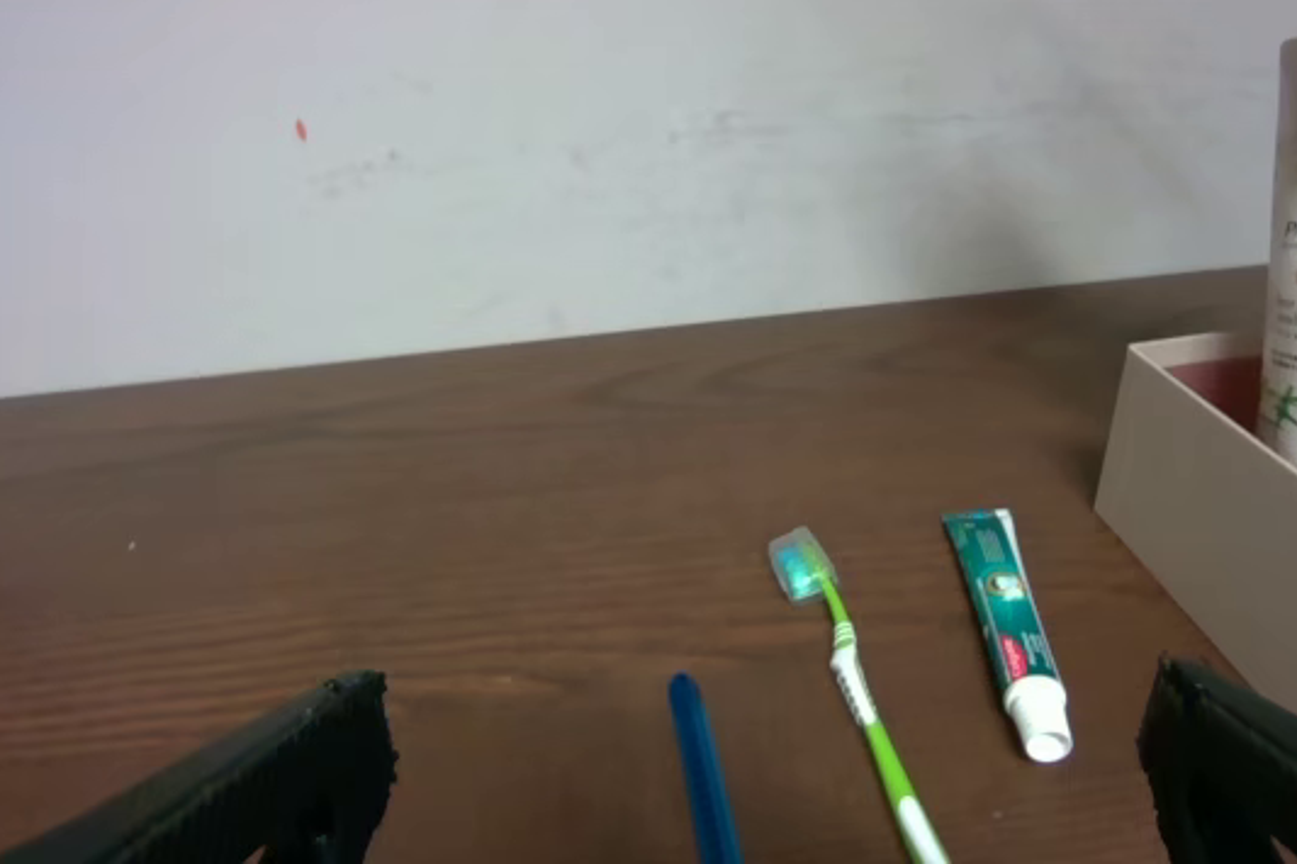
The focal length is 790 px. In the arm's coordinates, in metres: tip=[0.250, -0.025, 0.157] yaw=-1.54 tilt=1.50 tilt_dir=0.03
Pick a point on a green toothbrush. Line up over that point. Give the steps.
Green toothbrush: at (801, 563)
Spot straight below the gripper: below the image
Gap right in the image ≈ 0.019 m
Gap up in the image ≈ 0.218 m
Image right, in the arm's axes = (cos(yaw), sin(yaw)) = (cos(-1.54), sin(-1.54)) = (0.031, -1.000)
Image up, in the arm's axes = (-sin(yaw), cos(yaw)) = (1.000, 0.031)
Move = gap right * image right + gap up * image up = 0.019 * (0.031, -1.000) + 0.218 * (1.000, 0.031) = (0.219, -0.012) m
Target = tip + move = (0.250, -0.025) + (0.219, -0.012) = (0.469, -0.037) m
Length of the move = sqrt(0.219^2 + (-0.012)^2) = 0.219 m
Lined up already (within 0.02 m)? 0.219 >= 0.02, so no
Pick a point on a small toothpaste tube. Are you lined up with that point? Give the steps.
Small toothpaste tube: at (979, 531)
Spot straight below the gripper: below the image
Gap right in the image ≈ 0.102 m
Gap up in the image ≈ 0.228 m
Image right, in the arm's axes = (cos(yaw), sin(yaw)) = (cos(-1.54), sin(-1.54)) = (0.031, -1.000)
Image up, in the arm's axes = (-sin(yaw), cos(yaw)) = (1.000, 0.031)
Move = gap right * image right + gap up * image up = 0.102 * (0.031, -1.000) + 0.228 * (1.000, 0.031) = (0.231, -0.095) m
Target = tip + move = (0.250, -0.025) + (0.231, -0.095) = (0.481, -0.120) m
Length of the move = sqrt(0.231^2 + (-0.095)^2) = 0.250 m
Lined up (within 0.02 m)? 0.250 >= 0.02, so no
